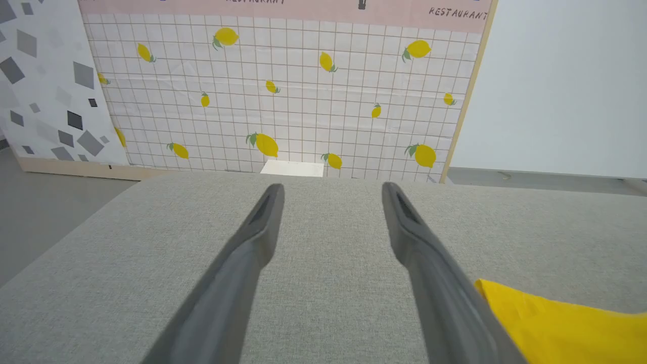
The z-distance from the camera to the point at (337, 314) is 20.4 centimeters.
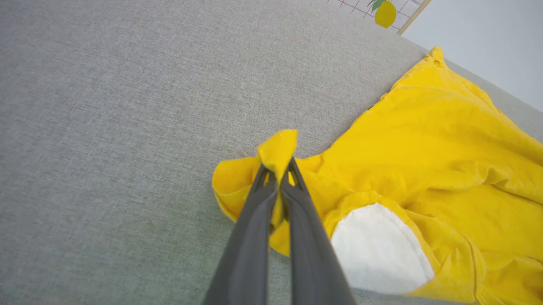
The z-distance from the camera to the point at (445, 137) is 20.4 centimeters.
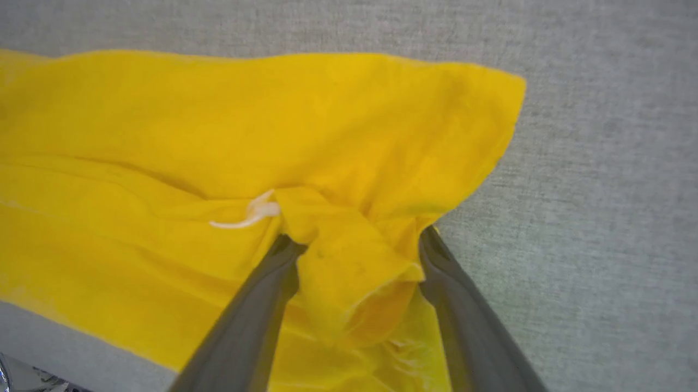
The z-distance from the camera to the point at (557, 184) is 8.7 centimeters.
